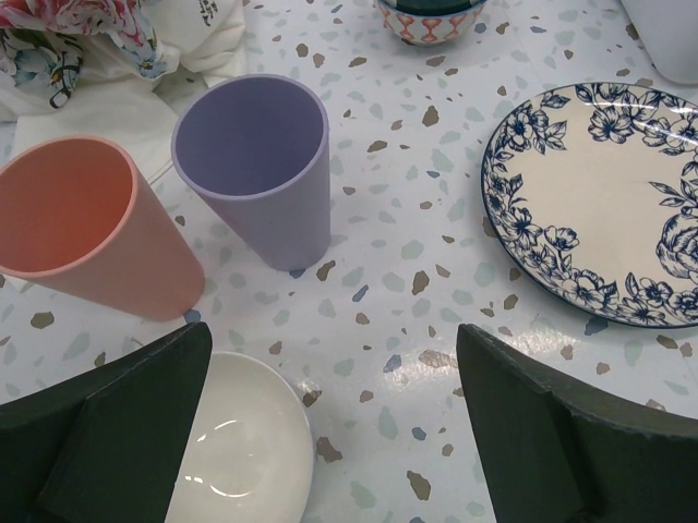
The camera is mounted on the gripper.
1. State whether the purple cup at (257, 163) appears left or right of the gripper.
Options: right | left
left
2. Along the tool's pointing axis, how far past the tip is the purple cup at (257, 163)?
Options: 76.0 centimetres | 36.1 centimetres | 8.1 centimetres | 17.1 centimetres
17.1 centimetres
